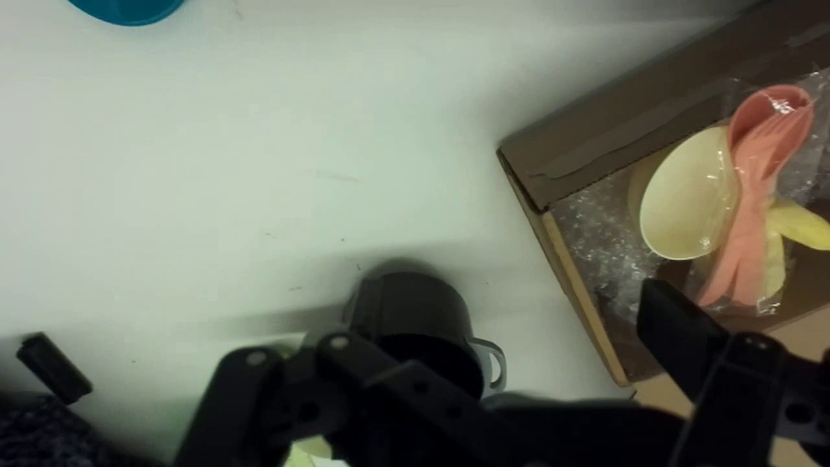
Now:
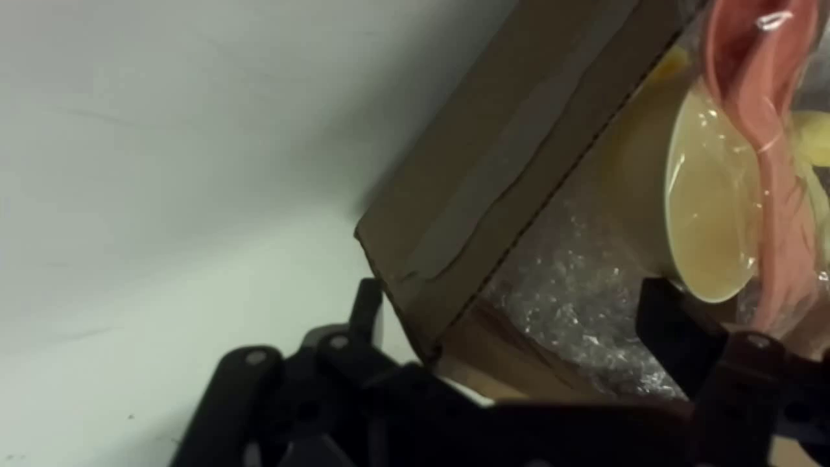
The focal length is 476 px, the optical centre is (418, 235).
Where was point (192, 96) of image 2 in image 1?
[478, 61]
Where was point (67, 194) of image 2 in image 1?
[380, 91]
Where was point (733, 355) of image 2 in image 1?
on the gripper
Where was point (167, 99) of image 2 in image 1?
[464, 58]
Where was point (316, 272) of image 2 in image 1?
[489, 196]
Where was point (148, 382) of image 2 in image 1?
[360, 221]
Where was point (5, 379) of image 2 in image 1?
[287, 185]
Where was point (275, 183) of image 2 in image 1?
[495, 131]
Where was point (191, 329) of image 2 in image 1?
[401, 199]
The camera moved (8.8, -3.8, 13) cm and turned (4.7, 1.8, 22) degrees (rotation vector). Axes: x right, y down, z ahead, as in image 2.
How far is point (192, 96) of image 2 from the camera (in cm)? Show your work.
Match in image 1: (478, 61)
Lens distortion: small
Without the rotation = (478, 61) rotated by (-4.7, -1.8, -22) degrees = (402, 97)
Shift in x = 402 - 192 = 210 px
Pixels from centre = 402 - 418 = -16 px
Depth = (focal length * move right - pixels from centre * move ahead) / shift = (476 * 8.8 - (-16) * 13) / 210 = (4188.8 - (-208)) / 210 = 4396.8 / 210 = 20.9 cm
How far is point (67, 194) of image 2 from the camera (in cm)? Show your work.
Match in image 1: (380, 91)
Lens distortion: small
Without the rotation = (380, 91) rotated by (-4.7, -1.8, -22) degrees = (323, 158)
Shift in x = 323 - 67 = 256 px
Pixels from centre = 323 - 418 = -95 px
Depth = (focal length * move right - pixels from centre * move ahead) / shift = (476 * 8.8 - (-95) * 13) / 256 = (4188.8 - (-1235)) / 256 = 5423.8 / 256 = 21.2 cm
